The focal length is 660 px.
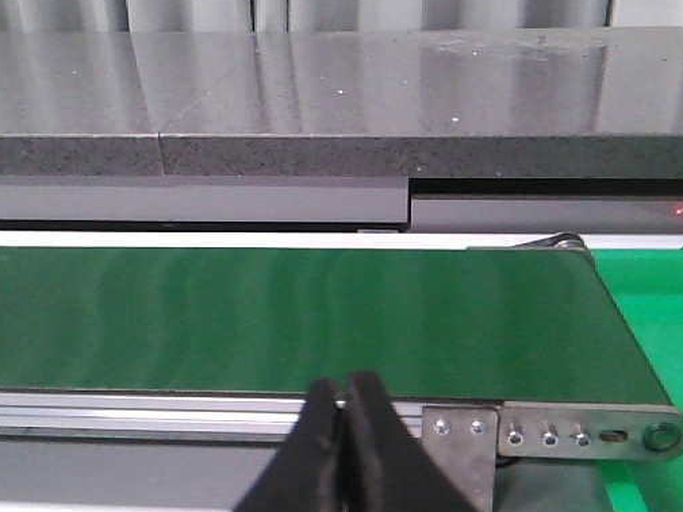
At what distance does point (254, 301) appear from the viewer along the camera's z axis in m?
0.373

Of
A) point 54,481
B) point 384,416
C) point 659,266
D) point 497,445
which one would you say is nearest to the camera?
point 384,416

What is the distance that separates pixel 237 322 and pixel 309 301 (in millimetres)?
42

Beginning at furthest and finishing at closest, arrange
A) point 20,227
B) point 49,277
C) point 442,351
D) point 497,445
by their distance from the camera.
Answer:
point 20,227 → point 49,277 → point 442,351 → point 497,445

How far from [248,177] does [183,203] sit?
0.226 ft

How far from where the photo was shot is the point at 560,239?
0.574 m

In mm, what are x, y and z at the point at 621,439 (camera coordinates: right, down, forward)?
(120, 79, 291)

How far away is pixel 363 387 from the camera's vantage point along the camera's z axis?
108 mm

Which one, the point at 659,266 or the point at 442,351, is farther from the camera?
the point at 659,266

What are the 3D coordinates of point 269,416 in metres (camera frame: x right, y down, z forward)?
(-0.032, 0.073, 0.303)

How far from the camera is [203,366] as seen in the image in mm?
320

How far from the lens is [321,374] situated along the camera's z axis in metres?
0.313

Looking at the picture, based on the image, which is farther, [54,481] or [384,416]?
[54,481]

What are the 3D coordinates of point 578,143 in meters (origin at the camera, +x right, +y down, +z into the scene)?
(0.196, -0.093, 0.555)

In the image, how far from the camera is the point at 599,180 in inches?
23.30

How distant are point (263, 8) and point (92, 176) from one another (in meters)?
0.664

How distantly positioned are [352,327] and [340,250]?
0.292ft

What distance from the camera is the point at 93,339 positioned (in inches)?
13.48

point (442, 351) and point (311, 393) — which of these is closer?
point (311, 393)

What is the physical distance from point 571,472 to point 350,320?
137 mm

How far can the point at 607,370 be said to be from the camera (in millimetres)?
312

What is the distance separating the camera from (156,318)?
0.359m

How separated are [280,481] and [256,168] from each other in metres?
0.522
